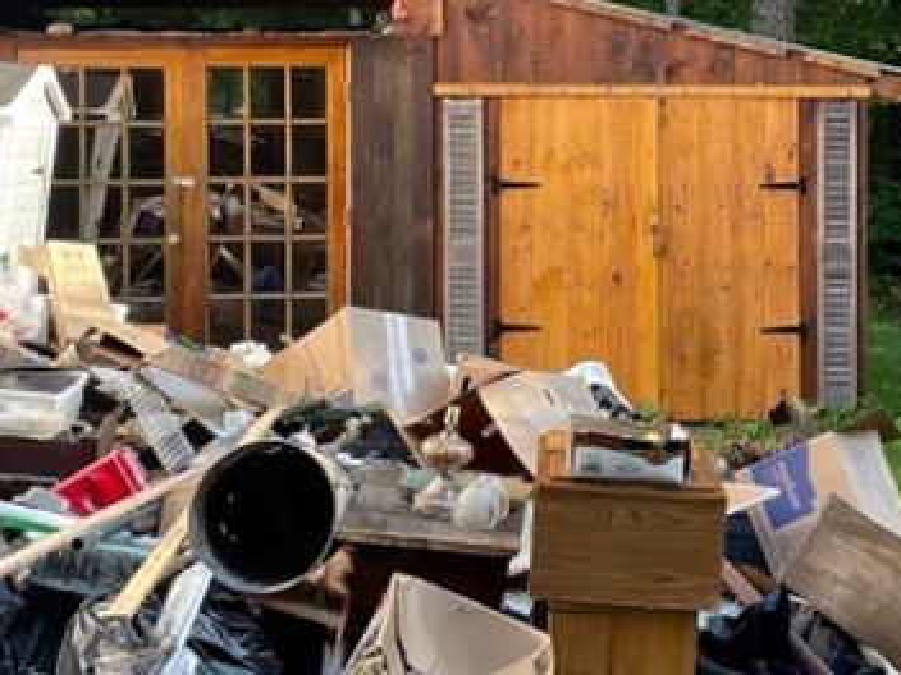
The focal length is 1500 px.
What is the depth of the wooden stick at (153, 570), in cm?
377.7
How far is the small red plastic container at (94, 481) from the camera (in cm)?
464.1
